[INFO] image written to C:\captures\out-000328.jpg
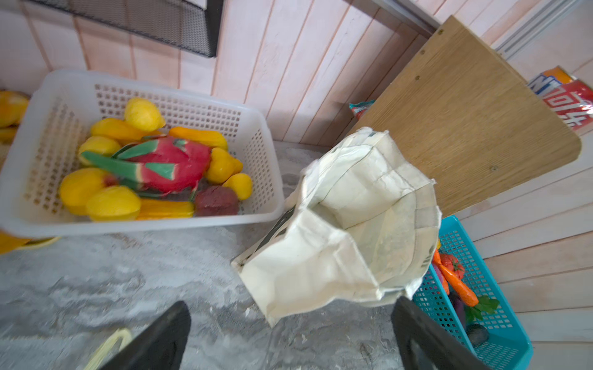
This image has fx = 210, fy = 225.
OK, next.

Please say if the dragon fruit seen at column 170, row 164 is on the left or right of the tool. left
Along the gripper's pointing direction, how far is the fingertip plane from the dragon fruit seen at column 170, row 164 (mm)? 255
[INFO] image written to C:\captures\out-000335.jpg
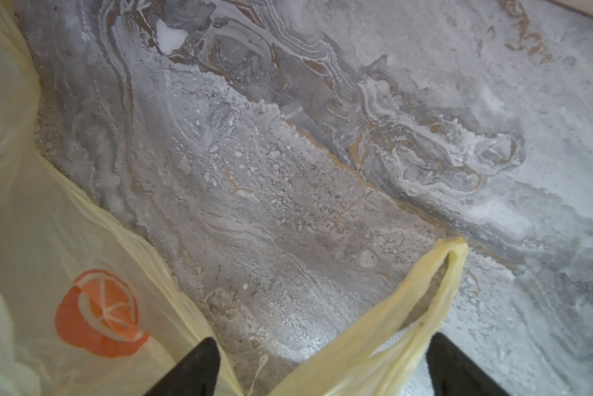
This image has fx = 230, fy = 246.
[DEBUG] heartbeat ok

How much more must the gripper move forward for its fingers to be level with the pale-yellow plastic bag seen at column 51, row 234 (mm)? 64
